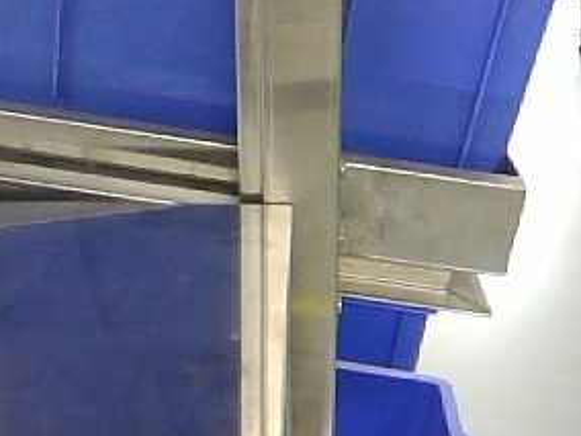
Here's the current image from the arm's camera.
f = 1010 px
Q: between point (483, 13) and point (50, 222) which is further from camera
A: point (483, 13)
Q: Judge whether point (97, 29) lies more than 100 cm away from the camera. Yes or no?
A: no
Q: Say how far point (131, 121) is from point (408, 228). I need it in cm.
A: 20.6
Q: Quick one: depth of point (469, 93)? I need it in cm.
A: 72.5
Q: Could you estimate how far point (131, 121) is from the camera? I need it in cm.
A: 70.0
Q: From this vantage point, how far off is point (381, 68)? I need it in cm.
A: 72.0
